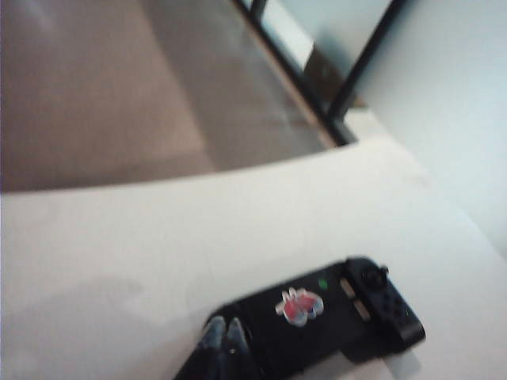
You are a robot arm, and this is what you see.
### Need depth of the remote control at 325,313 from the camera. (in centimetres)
35.9

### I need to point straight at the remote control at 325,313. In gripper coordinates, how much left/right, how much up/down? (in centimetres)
right: 7.2, down: 20.1

